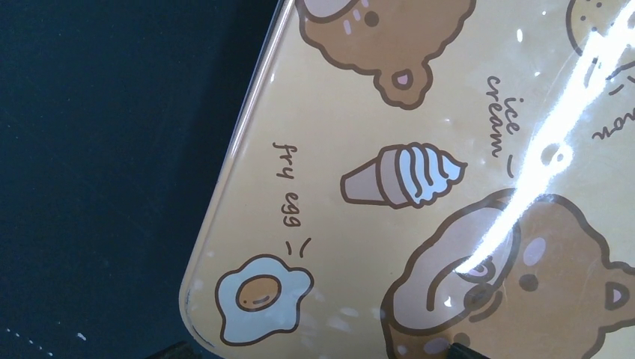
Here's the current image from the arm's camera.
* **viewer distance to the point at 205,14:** 0.163m
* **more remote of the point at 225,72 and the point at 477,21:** The point at 225,72
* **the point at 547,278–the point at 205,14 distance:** 0.185m
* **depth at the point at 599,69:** 0.099m
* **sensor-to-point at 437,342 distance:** 0.109m
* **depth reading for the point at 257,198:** 0.103m
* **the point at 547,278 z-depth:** 0.105m
